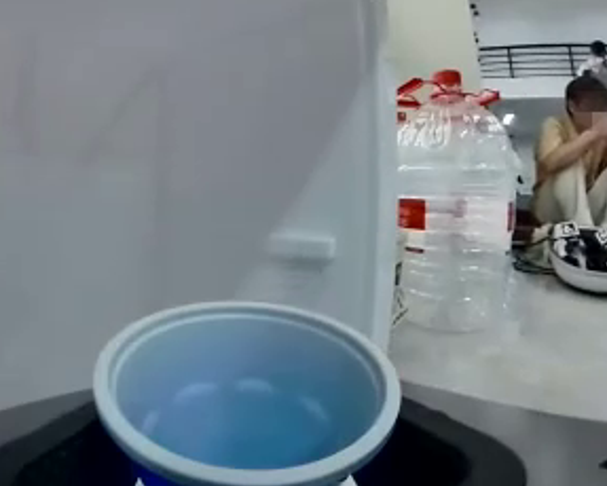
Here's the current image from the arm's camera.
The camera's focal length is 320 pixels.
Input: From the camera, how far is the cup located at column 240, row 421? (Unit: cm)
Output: Close to 9.9 cm.
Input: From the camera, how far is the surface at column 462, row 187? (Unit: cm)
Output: Close to 57.7 cm.
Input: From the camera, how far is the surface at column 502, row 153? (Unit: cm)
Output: Close to 57.7 cm.
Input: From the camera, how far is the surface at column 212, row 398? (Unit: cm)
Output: Close to 9.7 cm.
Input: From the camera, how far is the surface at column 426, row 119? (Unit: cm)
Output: Close to 62.1 cm.
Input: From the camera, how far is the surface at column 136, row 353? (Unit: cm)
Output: Close to 7.9 cm.
